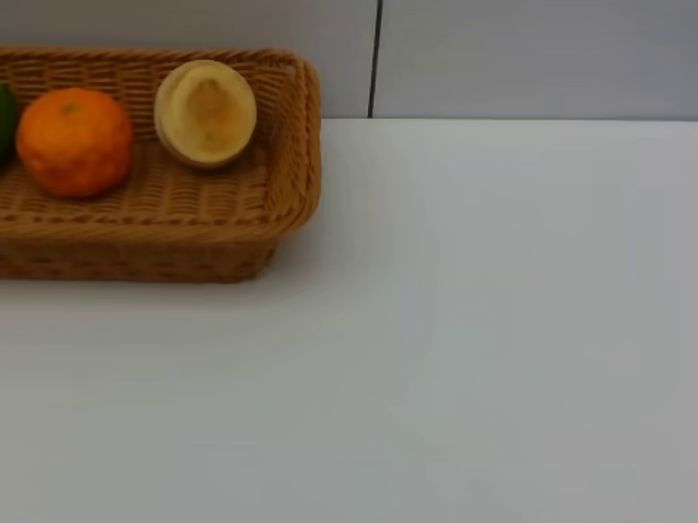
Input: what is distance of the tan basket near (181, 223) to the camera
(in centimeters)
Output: 54.4 cm or so.
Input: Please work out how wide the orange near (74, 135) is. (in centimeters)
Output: 7.8 cm wide.
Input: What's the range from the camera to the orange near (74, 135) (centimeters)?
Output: Its depth is about 60.8 cm.
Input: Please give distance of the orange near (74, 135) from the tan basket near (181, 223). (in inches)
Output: Just about 4.8 in.
